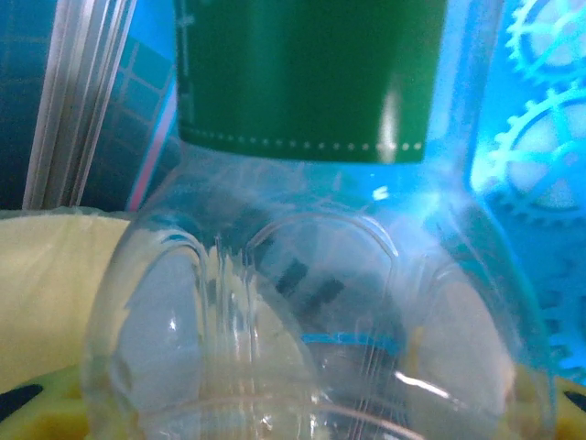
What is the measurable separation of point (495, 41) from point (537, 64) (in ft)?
0.12

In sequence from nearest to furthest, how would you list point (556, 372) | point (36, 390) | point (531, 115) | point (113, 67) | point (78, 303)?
point (36, 390), point (531, 115), point (78, 303), point (113, 67), point (556, 372)

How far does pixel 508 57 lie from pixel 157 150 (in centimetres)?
32.7

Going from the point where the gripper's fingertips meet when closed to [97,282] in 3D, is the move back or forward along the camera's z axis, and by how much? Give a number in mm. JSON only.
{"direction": "forward", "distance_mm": 214}

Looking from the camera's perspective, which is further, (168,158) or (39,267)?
(168,158)

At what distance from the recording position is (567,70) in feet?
0.89

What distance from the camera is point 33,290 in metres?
0.28

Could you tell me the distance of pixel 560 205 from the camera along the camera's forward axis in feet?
1.03

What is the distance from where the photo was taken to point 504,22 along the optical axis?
26.8 centimetres

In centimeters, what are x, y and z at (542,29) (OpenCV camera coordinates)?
(18.7, -14.2, 26.4)

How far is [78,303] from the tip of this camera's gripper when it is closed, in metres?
0.29

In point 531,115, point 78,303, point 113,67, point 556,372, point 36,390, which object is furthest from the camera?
point 556,372

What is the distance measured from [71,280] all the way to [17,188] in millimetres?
141

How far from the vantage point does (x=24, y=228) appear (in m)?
0.24

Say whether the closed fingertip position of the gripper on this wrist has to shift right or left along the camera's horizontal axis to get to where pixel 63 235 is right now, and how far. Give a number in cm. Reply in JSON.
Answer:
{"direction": "left", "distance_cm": 17.3}

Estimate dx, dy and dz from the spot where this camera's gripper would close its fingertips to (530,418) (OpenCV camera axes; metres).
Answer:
(0.037, -0.002, -0.036)

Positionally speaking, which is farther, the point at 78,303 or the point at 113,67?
the point at 113,67

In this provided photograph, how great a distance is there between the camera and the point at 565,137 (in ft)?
0.95

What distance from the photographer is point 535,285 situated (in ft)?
1.15

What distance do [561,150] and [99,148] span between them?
0.44m

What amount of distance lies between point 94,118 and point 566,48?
1.360 feet

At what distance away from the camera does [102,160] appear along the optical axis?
0.38 meters

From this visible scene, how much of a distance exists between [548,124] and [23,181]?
49.0 centimetres

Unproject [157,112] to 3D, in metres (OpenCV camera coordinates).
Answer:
(-0.133, -0.105, 0.348)

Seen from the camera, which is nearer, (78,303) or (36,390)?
(36,390)

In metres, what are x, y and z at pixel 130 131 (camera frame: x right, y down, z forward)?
(-0.166, -0.090, 0.362)

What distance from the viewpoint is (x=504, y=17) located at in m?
0.27
